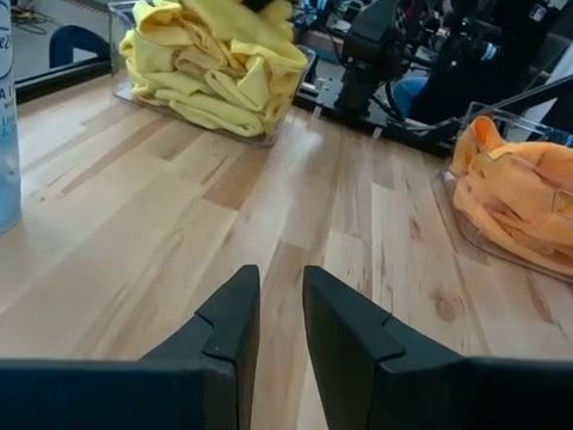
Q1. How far is the orange towel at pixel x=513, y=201 beyond where the jaws currently end, along the gripper axis?
A1. 0.297 m

Q2. Measure the sideways offset of the orange towel from the jaws.
A2. 0.272 m to the right

